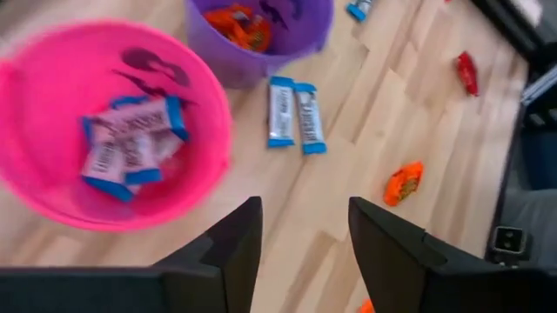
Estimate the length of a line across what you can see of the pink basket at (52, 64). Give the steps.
Physical size ≈ 14.4 cm
Edges: (115, 22), (115, 230)
Size in pixels = 230 − 22 = 208 px
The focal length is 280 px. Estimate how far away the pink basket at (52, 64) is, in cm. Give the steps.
Distance from the camera = focal length × physical size / size in pixels = 280 × 14.4 / 208 = 19.4 cm
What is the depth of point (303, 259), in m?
0.35
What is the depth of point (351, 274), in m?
0.38
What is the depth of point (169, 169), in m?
0.29
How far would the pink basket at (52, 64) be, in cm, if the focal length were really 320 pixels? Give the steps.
Distance from the camera = focal length × physical size / size in pixels = 320 × 14.4 / 208 = 22.2 cm
